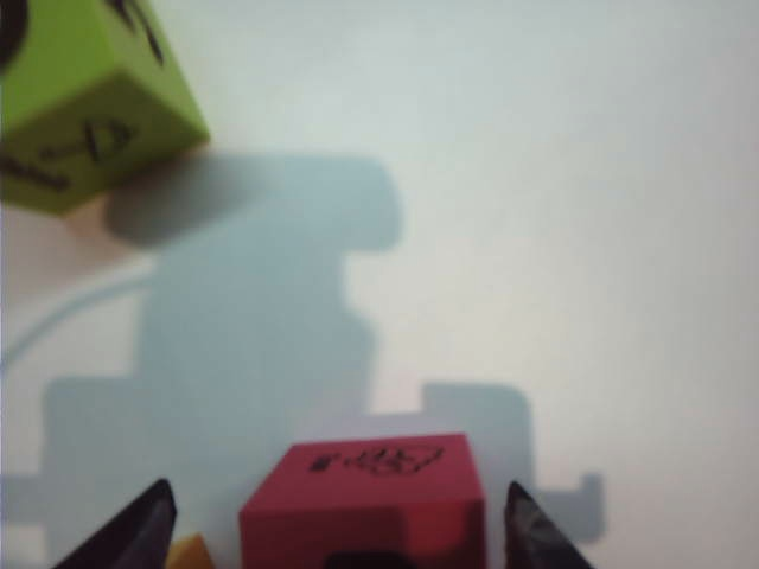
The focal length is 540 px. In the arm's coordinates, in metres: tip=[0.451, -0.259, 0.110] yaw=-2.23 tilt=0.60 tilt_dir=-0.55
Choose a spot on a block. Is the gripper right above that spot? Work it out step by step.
Block: at (365, 502)
Spot straight below the gripper: (360, 459)
Error right in the image: about 0.004 m
Error up in the image: about -0.005 m
Image right, in the arm's axes = (cos(yaw), sin(yaw)) = (cos(-2.23), sin(-2.23)) = (-0.612, -0.790)
Image up, in the arm's axes = (-sin(yaw), cos(yaw)) = (0.790, -0.612)
Move = error right * image right + error up * image up = 0.004 * (-0.612, -0.790) + (-0.005) * (0.790, -0.612) = (-0.006, 0.000) m
New position = tip + move = (0.451, -0.259) + (-0.006, 0.000) = (0.445, -0.259) m
Distance to move = sqrt((-0.006)^2 + 0.000^2) = 0.006 m
Lined up (within 0.02 m)? 0.006 < 0.02, so yes
